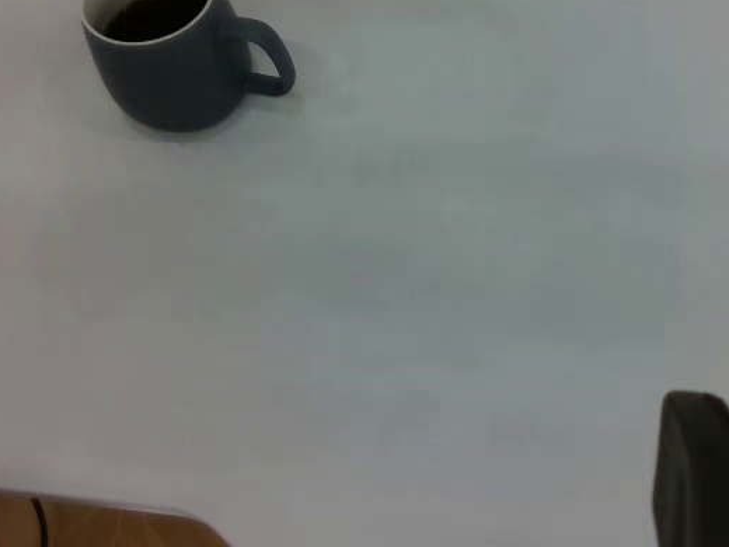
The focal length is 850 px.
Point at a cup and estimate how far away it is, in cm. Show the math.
Pixel: (167, 41)
Edge pixels: (98, 72), (234, 12)
Apparent span = √((234 − 98)² + (72 − 12)²) = 149 px
Physical span ≈ 9.7 cm
Distance from the camera = focal length × physical span / apparent span = 850 × 9.7 / 149 = 55.3 cm
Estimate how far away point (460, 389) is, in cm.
49.6
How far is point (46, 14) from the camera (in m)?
0.64
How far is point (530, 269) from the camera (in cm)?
53.3
